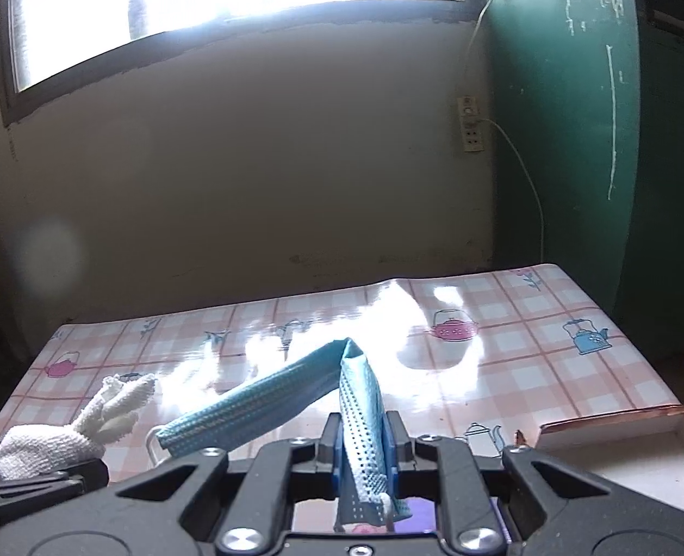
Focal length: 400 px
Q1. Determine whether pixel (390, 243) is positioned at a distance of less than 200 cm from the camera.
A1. Yes.

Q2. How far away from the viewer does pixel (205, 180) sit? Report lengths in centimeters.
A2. 103.7

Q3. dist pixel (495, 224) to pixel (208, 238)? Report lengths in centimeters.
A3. 85.8

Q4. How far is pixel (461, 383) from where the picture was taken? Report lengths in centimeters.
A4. 39.8

